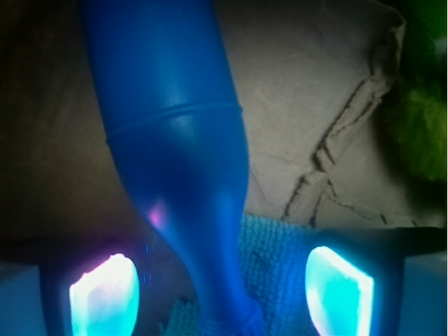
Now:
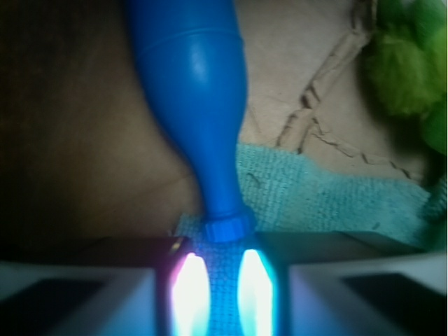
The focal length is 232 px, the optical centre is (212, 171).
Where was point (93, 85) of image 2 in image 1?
[67, 149]
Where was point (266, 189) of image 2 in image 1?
[275, 274]
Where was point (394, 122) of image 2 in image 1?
[415, 175]
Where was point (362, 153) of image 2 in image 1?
[381, 214]
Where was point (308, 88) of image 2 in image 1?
[320, 146]
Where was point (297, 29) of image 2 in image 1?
[305, 75]
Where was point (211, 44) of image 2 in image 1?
[205, 118]
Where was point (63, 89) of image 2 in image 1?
[32, 154]
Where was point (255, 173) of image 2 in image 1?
[261, 253]
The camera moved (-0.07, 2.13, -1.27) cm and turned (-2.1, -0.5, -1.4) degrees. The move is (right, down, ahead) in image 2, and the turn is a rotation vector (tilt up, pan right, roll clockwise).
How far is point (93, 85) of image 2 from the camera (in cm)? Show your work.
Match in image 1: (67, 149)
Lens distortion: too large to triangulate
Estimated depth ≈ 8.4 cm
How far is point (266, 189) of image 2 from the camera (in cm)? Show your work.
Match in image 1: (275, 274)
Lens distortion: small
Corrected for the turn = (275, 274) rotated by (2.1, 0.5, 1.4) degrees = (274, 266)
Disparity in y = 266 - 189 = 77 px
Pixels from centre = 266 - 171 = 95 px
Depth = (focal length * move down - pixels from centre * move ahead) / disparity = (232 * 2.13 - 95 * (-1.27)) / 77 = (494.16 - (-120.65)) / 77 = 614.81 / 77 = 8.0 cm
